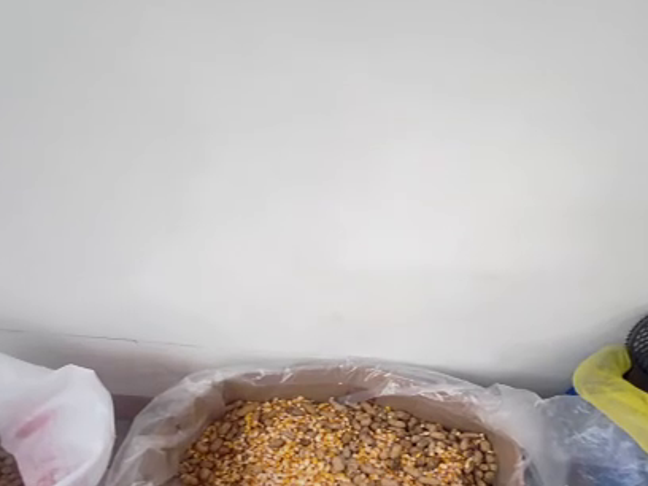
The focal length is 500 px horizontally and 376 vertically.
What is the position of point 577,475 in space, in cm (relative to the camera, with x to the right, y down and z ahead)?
(28.8, 34.2, 47.1)

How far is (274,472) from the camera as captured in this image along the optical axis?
0.562m

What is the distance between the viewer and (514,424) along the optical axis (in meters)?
0.557

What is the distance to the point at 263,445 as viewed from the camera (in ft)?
1.983

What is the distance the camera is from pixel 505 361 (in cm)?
68.4

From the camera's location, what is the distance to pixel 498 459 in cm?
60.0

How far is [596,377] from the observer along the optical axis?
0.546 m

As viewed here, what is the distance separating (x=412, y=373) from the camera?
67.4 centimetres

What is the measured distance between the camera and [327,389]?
0.698 m

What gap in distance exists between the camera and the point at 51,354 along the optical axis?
0.729 meters
